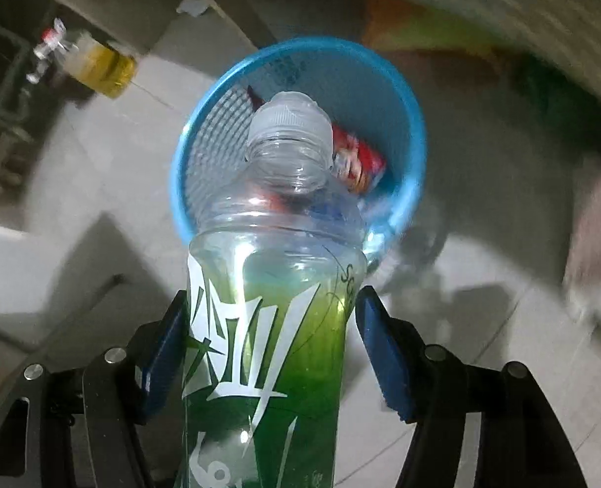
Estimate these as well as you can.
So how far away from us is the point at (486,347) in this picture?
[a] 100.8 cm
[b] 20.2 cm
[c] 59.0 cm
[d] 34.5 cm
d

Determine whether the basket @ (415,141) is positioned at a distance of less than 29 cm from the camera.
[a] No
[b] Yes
b

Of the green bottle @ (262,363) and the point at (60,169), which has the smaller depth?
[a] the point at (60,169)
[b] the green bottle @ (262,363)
b

